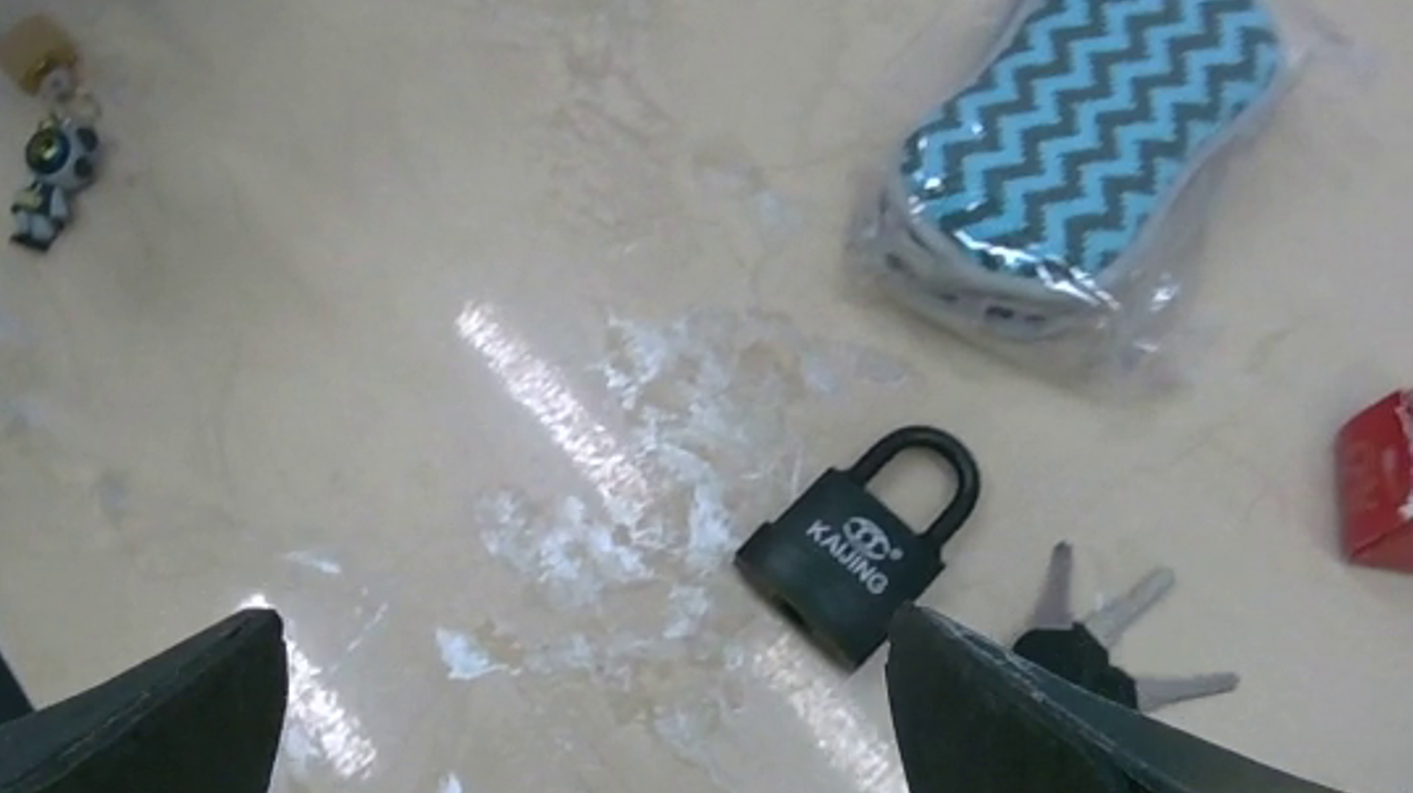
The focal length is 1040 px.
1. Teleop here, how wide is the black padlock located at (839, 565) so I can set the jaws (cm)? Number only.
5.2
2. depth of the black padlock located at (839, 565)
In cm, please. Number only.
34.6
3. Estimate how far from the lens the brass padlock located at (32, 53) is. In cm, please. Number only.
46.1
